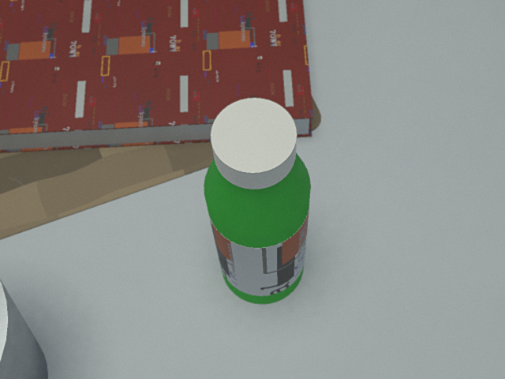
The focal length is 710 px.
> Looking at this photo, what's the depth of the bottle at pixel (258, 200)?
26.2 cm
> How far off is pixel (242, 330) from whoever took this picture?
35.6 cm
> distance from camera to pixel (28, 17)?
41.8 cm
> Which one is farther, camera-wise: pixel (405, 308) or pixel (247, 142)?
Pixel (405, 308)
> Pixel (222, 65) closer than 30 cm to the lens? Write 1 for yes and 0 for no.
0
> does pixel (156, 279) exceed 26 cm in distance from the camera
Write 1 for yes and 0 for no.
1
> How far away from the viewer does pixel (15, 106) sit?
39.2 cm
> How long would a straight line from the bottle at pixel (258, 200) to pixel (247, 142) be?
2.6 cm
